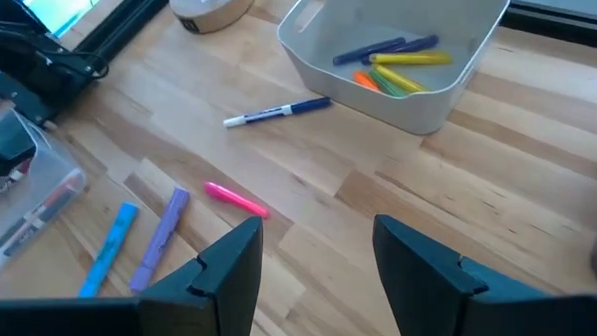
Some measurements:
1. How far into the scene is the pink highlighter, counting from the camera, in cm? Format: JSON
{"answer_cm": 36.7}
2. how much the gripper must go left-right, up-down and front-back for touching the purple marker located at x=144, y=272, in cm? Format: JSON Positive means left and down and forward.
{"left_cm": 17.5, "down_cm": 17.3, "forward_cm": 19.9}
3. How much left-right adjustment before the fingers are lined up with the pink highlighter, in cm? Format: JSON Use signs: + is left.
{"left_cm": 9.5}
